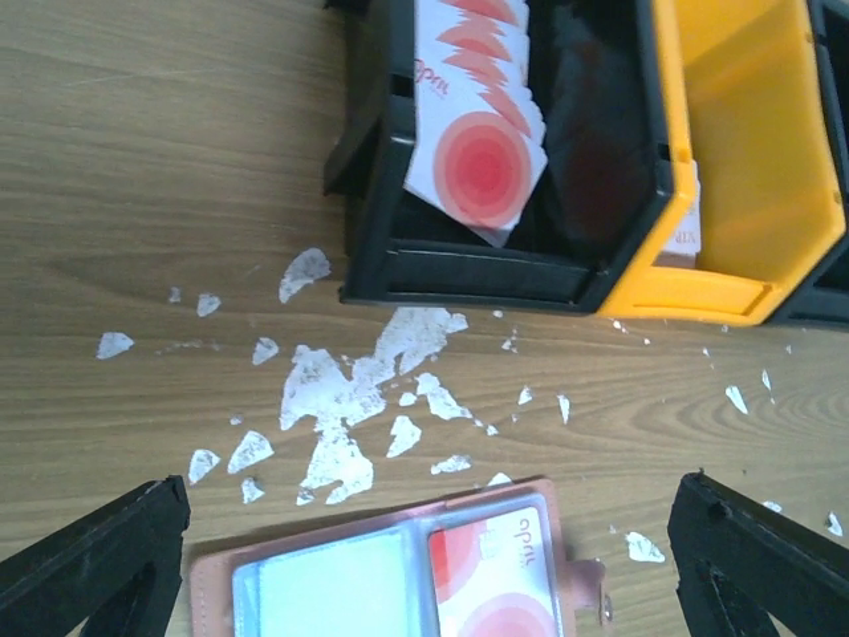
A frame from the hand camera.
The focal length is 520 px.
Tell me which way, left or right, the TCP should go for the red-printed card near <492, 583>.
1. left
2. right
2
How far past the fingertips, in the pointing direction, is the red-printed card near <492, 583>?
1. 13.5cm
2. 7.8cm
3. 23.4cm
2
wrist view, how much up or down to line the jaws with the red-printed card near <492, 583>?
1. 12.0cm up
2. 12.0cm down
2
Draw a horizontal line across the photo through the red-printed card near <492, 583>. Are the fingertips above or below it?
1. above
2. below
1
